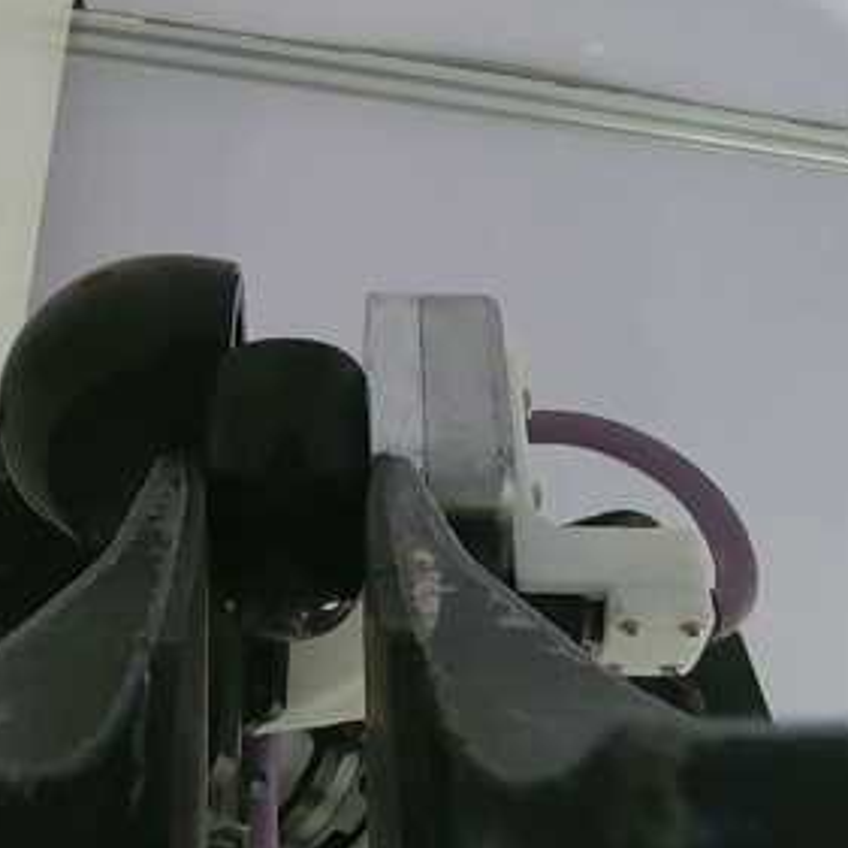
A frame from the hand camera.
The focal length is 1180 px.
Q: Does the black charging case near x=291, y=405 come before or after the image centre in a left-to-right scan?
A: before
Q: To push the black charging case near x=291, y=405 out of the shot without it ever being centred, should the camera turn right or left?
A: right
